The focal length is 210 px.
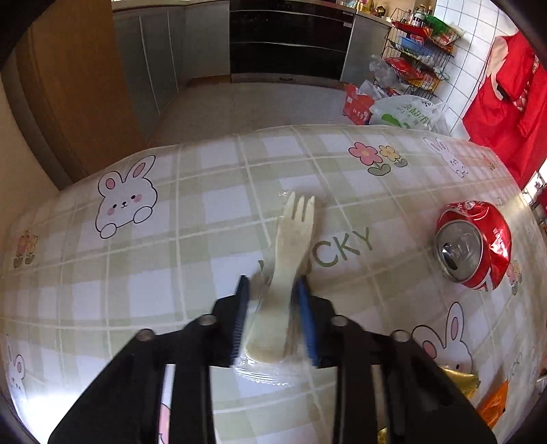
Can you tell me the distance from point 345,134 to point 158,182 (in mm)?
215

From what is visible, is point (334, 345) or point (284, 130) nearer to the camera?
point (334, 345)

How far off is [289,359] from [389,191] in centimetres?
17.2

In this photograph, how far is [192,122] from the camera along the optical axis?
1.042 metres

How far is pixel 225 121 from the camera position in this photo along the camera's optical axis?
41.93 inches

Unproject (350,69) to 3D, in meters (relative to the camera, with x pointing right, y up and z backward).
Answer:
(0.640, 1.290, -1.280)

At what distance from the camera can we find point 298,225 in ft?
0.483

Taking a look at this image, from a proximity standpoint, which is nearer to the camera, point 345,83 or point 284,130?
point 284,130

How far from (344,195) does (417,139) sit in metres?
0.217

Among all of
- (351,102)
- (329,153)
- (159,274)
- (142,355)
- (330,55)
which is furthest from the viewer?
(330,55)

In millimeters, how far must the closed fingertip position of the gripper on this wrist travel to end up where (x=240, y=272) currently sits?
21

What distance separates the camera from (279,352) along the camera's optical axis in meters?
0.102

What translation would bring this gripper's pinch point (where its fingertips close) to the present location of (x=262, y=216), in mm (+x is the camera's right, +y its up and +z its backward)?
(-7, 43, -26)

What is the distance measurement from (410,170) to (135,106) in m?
0.953

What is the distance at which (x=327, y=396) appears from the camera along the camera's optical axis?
9.3 cm

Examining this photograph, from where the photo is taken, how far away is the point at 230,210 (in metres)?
0.158

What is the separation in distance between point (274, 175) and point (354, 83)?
5.946ft

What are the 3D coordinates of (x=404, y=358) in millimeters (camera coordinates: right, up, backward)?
(44, -44, -50)

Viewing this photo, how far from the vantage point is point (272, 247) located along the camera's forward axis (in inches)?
5.66

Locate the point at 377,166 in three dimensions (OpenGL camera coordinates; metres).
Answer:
(0.114, 0.066, -0.201)

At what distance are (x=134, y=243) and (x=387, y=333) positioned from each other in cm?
19.5

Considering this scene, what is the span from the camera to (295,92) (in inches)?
53.47

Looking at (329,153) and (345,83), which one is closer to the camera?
(329,153)

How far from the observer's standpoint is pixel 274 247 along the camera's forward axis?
144mm

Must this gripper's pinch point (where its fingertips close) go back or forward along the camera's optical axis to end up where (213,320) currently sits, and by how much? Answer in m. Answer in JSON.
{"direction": "back", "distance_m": 0.056}

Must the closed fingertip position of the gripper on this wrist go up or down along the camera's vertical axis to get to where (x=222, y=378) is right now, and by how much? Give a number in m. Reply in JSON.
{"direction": "down", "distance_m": 0.054}

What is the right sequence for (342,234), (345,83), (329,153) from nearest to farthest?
1. (342,234)
2. (329,153)
3. (345,83)
